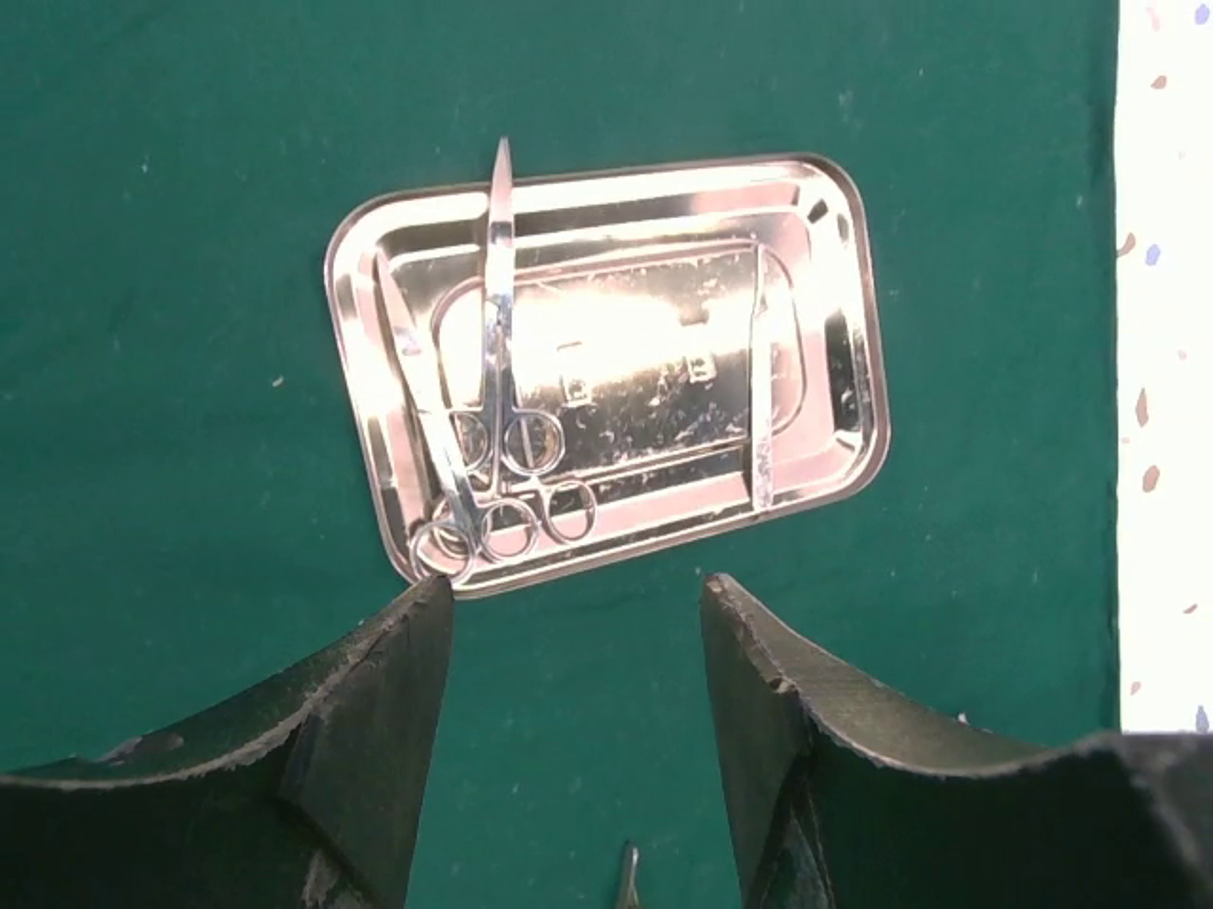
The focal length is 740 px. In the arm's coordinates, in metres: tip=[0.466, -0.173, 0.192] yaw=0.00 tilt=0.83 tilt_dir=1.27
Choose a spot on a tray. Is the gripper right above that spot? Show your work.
Tray: pixel (626, 211)
Spot straight below the gripper: (468, 496)
Offset right in the image ~ 0.070 m
Offset up in the image ~ 0.125 m
Image right, in the arm's axes = (cos(yaw), sin(yaw)) = (cos(0.00), sin(0.00)) = (1.000, 0.000)
Image up, in the arm's axes = (-sin(yaw), cos(yaw)) = (0.000, 1.000)
Move = offset right * image right + offset up * image up = 0.070 * (1.000, 0.000) + 0.125 * (0.000, 1.000) = (0.070, 0.125) m
Target = tip + move = (0.466, -0.173) + (0.070, 0.125) = (0.536, -0.048) m
Length of the move = sqrt(0.070**2 + 0.125**2) = 0.143 m
Lined up (within 0.02 m)? 0.143 >= 0.02, so no
